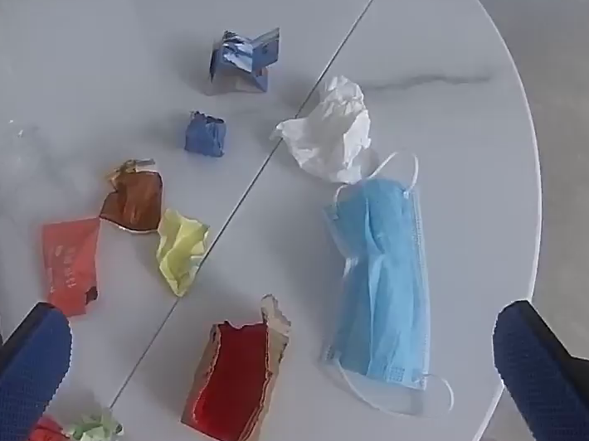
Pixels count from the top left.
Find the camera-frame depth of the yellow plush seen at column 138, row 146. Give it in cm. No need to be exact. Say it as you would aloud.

Not in frame.

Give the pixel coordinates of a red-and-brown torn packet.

column 237, row 376

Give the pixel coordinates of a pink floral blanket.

No pink floral blanket visible.

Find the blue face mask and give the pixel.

column 380, row 273

